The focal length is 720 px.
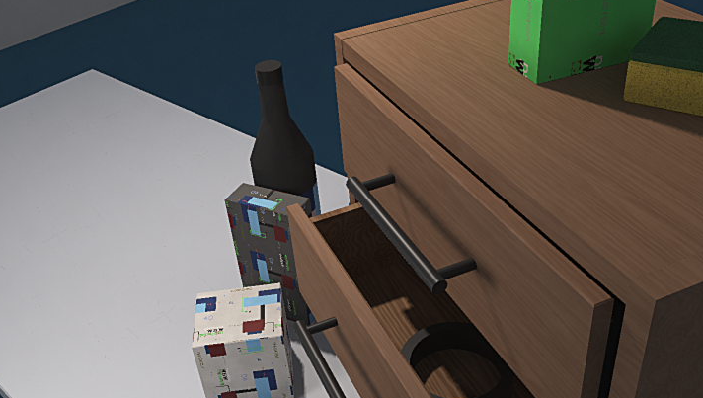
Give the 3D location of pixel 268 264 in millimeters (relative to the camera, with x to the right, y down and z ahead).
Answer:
(-99, 77, 846)

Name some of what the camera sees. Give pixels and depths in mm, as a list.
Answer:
- box (243, 347): 731 mm

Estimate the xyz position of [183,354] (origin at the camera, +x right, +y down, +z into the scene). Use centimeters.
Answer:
(-20.1, 18.5, 85.3)

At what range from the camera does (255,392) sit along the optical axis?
0.770 metres

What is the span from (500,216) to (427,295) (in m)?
0.294

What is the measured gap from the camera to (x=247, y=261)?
0.862 meters

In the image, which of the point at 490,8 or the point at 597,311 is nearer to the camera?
the point at 597,311

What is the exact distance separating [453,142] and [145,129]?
3.208ft

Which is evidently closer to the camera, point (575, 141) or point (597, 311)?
point (597, 311)

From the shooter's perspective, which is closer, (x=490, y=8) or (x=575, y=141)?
(x=575, y=141)

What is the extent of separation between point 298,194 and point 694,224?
0.530m

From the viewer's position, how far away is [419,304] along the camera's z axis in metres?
0.688

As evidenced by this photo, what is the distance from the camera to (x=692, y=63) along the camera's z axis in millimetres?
440

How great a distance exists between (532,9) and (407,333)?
0.311 metres

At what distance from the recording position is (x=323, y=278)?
0.604 metres

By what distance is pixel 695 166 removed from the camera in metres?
0.411

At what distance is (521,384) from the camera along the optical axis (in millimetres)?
602

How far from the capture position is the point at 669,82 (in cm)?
45.3
